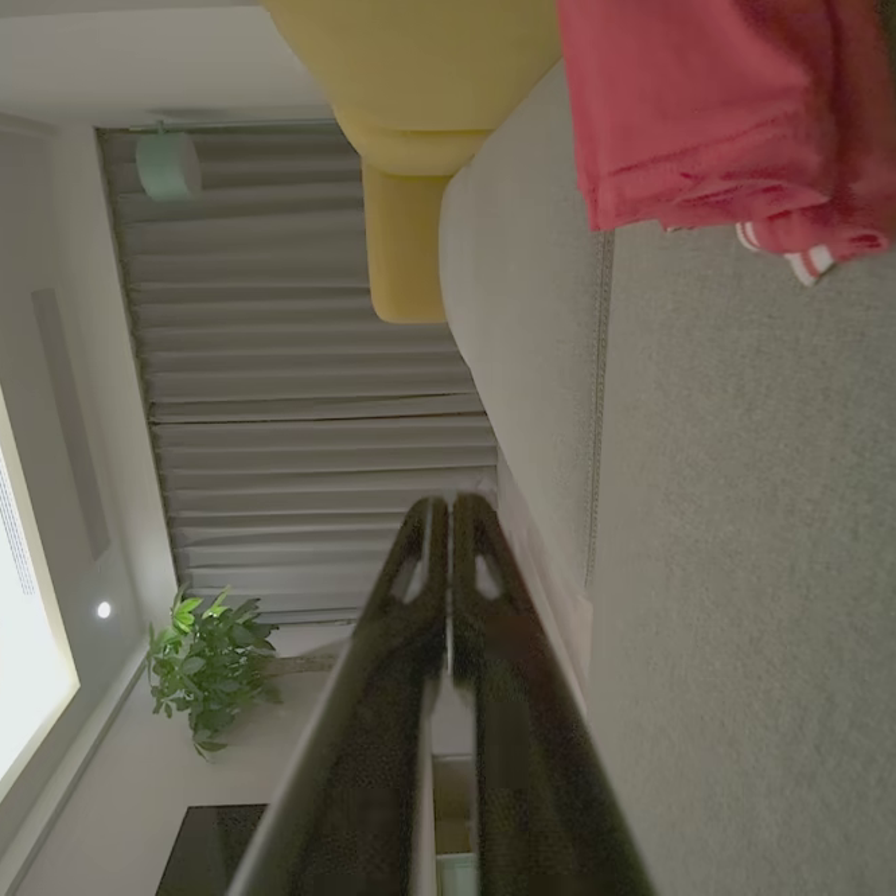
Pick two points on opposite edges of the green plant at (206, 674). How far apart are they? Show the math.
Real span ≈ 58.3 cm
Edge pixels: (149, 683), (265, 666)
Apparent span = √((265 − 149)² + (683 − 666)²) = 117 px
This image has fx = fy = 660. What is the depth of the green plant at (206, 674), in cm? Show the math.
Depth = focal length × real span / apparent span = 660 × 58.3 / 117 = 328.9 cm
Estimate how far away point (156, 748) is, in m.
3.353
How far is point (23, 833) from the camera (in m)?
2.883
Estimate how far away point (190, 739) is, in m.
3.411
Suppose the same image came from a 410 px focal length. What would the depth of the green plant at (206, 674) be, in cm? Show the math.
Depth = focal length × real span / apparent span = 410 × 58.3 / 117 = 204.3 cm
